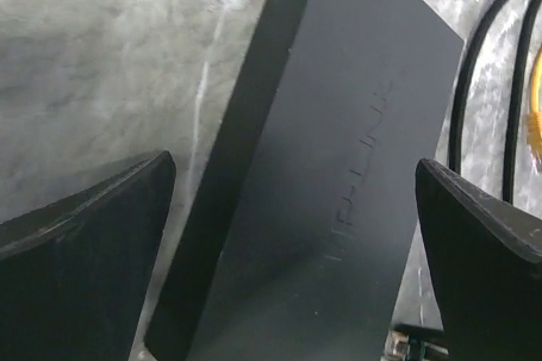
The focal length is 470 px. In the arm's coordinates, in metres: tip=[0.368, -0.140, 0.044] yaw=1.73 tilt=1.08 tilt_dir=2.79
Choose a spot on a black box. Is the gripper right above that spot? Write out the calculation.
Black box: at (281, 287)
Where the gripper would land: (279, 166)
Error right in the image ≈ 0.002 m
Error up in the image ≈ -0.042 m
Image right, in the arm's axes = (cos(yaw), sin(yaw)) = (cos(1.73), sin(1.73)) = (-0.159, 0.987)
Image up, in the arm's axes = (-sin(yaw), cos(yaw)) = (-0.987, -0.159)
Move = error right * image right + error up * image up = 0.002 * (-0.159, 0.987) + (-0.042) * (-0.987, -0.159) = (0.041, 0.009) m
Target = tip + move = (0.368, -0.140) + (0.041, 0.009) = (0.409, -0.131) m
Distance to move = sqrt(0.041^2 + 0.009^2) = 0.042 m
Lined up (within 0.02 m)? 0.042 >= 0.02, so no
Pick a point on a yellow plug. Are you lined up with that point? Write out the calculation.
Yellow plug: at (539, 138)
Where the gripper would land: (279, 166)
Error right in the image ≈ 0.255 m
Error up in the image ≈ 0.001 m
Image right, in the arm's axes = (cos(yaw), sin(yaw)) = (cos(1.73), sin(1.73)) = (-0.159, 0.987)
Image up, in the arm's axes = (-sin(yaw), cos(yaw)) = (-0.987, -0.159)
Move = error right * image right + error up * image up = 0.255 * (-0.159, 0.987) + 0.001 * (-0.987, -0.159) = (-0.042, 0.252) m
Target = tip + move = (0.368, -0.140) + (-0.042, 0.252) = (0.326, 0.112) m
Distance to move = sqrt((-0.042)^2 + 0.252^2) = 0.255 m
Lined up (within 0.02 m)? 0.255 >= 0.02, so no
